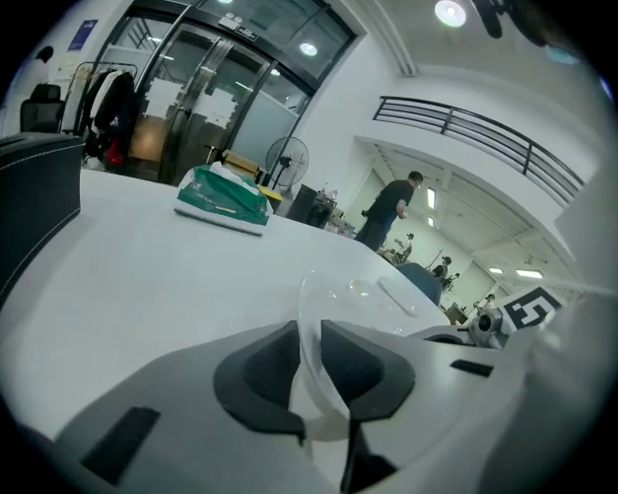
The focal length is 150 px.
[INFO] depth order the point at <177, 308> vs the plate at <359, 293> - farther: the plate at <359, 293>
[INFO] the point at <314, 114> distance from lens: 210 cm
[INFO] the point at <381, 259> distance from lens: 75 cm
[INFO] the point at <322, 126> depth: 229 cm
[INFO] the point at <349, 170> observed depth: 324 cm
